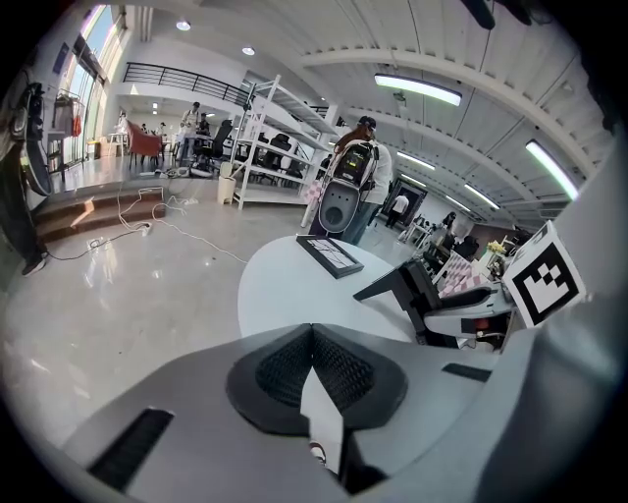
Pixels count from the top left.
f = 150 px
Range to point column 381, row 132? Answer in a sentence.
Point column 381, row 132 sits about 3.50 meters away.
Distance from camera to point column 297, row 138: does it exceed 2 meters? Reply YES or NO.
YES
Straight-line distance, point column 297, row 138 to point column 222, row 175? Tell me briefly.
Looks like 1.66 meters.
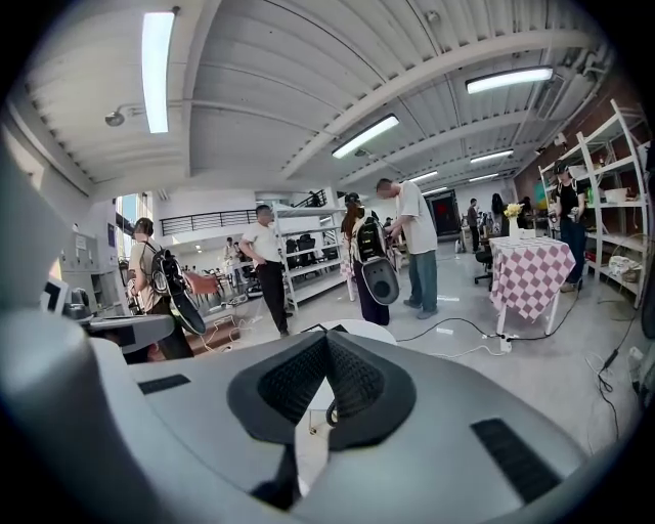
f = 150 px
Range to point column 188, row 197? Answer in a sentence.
Point column 188, row 197 sits about 5.99 meters away.
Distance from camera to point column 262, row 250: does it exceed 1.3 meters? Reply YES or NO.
YES
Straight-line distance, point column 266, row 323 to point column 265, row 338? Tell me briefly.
Looks like 0.47 meters.
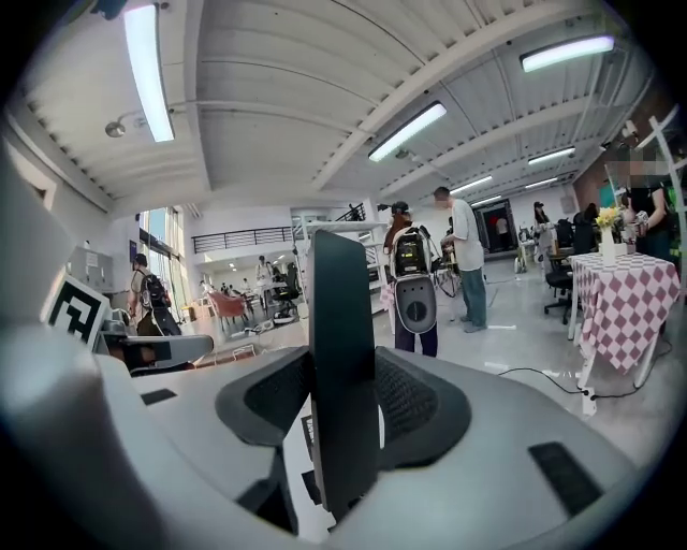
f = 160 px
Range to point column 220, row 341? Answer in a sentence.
Point column 220, row 341 sits about 2.37 meters away.
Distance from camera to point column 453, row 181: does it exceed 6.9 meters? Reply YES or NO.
NO
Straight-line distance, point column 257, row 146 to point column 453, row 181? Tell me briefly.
Looks like 4.88 meters.
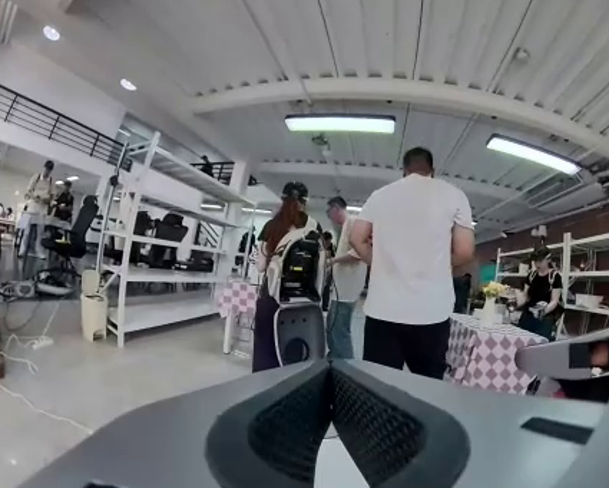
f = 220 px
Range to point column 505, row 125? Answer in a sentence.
Point column 505, row 125 sits about 1.71 meters away.
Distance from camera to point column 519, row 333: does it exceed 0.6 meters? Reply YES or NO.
YES
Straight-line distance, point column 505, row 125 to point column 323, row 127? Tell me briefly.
Looks like 2.11 meters.
